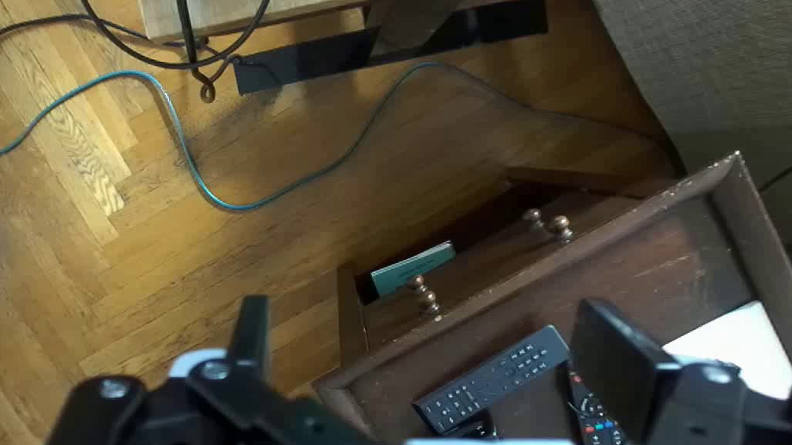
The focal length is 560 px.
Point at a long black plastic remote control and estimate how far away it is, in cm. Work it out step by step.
Location: (450, 405)
Opposite edges: (483, 363), (502, 397)
Span in pixels = sqrt((502 - 483)^2 + (397 - 363)^2) = 39 px
Physical span: about 4.3 cm
Distance from the camera = focal length * physical span / span in pixels = 560 * 4.3 / 39 = 61.7 cm
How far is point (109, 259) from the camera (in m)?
1.374
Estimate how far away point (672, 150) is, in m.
1.298
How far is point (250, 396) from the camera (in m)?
0.106
